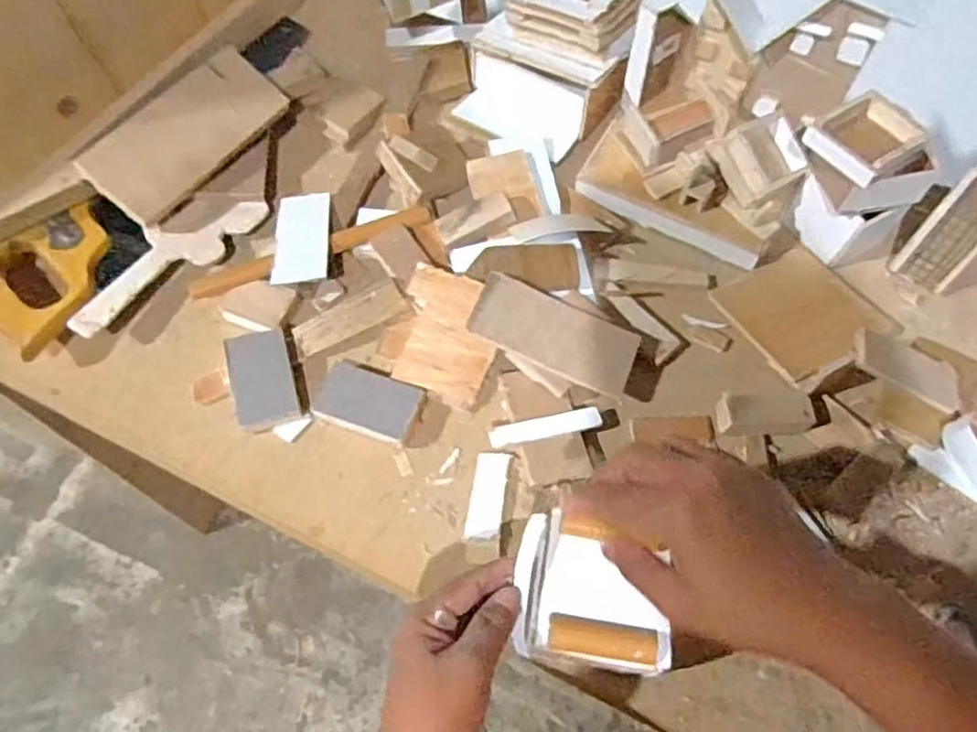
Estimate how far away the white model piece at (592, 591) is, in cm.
41.3
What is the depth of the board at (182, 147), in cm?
57.2
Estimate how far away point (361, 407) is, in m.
0.506
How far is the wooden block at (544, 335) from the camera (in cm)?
52.3
